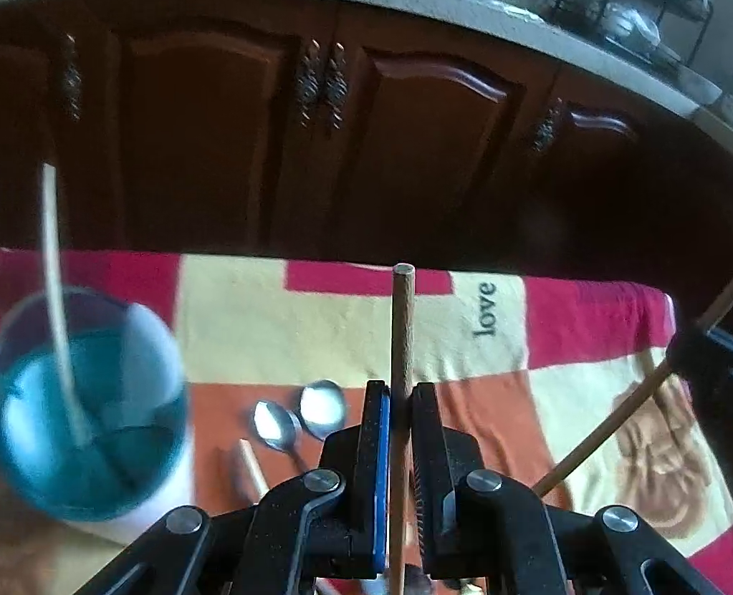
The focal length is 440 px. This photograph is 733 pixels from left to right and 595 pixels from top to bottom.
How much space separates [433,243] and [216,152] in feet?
1.564

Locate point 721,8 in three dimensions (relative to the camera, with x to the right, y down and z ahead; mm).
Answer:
(1182, -986, 877)

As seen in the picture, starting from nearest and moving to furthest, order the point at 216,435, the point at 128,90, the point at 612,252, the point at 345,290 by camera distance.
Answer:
the point at 216,435 → the point at 345,290 → the point at 128,90 → the point at 612,252

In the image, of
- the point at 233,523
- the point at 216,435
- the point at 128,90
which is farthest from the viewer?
the point at 128,90

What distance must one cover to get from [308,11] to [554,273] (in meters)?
0.839

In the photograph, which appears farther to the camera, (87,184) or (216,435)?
(87,184)

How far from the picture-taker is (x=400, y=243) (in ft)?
2.983

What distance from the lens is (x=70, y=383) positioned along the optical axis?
0.218m

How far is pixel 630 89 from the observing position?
0.672 meters

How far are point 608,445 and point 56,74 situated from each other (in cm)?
91.4

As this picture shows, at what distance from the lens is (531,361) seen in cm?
43.0

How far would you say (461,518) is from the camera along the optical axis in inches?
3.01

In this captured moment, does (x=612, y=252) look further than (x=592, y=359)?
Yes

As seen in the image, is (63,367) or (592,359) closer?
(63,367)

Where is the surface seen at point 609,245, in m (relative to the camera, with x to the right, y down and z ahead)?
(0.621, -0.134, 1.007)

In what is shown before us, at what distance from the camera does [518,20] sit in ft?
1.870

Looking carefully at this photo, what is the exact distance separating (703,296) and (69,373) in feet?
3.352

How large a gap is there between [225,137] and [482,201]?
1.670 ft

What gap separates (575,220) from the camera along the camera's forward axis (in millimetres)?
930

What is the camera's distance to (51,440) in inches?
8.12

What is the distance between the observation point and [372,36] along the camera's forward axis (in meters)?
0.589

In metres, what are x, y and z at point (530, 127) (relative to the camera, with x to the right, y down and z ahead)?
(0.303, -0.319, 0.742)

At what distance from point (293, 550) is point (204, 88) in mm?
698
